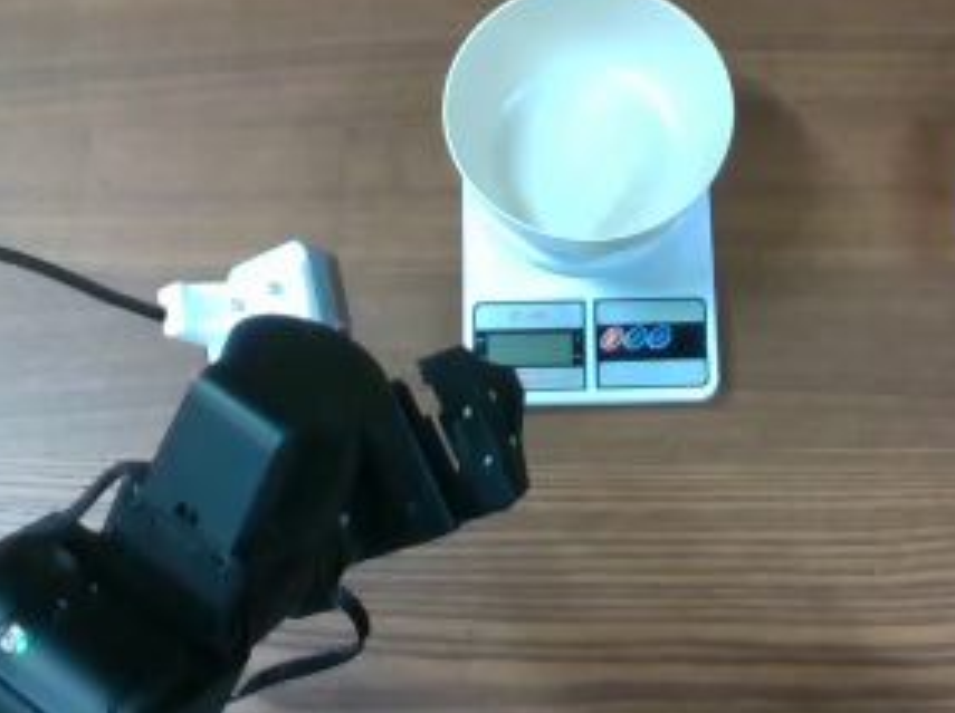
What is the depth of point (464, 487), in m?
0.615
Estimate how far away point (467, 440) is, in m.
0.608
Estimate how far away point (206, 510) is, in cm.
48.0
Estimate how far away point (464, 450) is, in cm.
61.0
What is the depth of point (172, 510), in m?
0.485
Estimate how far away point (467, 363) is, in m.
0.605
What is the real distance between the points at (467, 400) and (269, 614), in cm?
12.4
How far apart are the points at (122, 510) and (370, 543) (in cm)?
13.6
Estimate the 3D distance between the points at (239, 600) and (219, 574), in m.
0.031
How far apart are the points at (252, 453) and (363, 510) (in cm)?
12.7
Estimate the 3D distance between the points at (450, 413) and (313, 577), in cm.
8.9
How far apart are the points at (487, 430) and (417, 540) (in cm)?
5.2
